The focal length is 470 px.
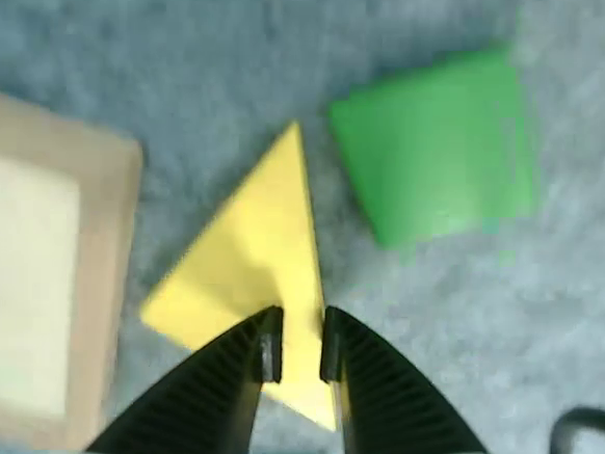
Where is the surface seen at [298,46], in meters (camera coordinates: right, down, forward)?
(-0.001, -0.034, 0.088)

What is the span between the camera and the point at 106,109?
3.90 inches

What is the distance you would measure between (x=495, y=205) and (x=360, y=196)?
2.7cm

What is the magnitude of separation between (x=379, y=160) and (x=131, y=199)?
2.29 inches

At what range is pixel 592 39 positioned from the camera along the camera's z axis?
0.082 metres

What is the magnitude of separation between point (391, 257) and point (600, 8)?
6.2cm

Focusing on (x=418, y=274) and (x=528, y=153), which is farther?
(x=418, y=274)

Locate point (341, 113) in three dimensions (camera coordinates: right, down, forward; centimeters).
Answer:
(0.7, -2.1, 8.5)

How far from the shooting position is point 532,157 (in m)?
0.093

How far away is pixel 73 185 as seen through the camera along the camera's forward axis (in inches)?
4.02

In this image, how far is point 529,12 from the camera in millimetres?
81

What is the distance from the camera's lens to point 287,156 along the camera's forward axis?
0.096 m

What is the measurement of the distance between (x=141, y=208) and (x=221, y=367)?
0.139ft

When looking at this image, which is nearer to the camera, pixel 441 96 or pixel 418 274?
pixel 441 96

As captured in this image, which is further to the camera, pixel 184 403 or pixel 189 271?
pixel 189 271

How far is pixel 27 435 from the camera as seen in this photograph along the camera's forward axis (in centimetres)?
15.1

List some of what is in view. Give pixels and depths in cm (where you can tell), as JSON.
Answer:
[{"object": "green square", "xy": [433, 144], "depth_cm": 8.6}, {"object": "yellow triangle", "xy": [259, 265]}]

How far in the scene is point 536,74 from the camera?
8.6 centimetres
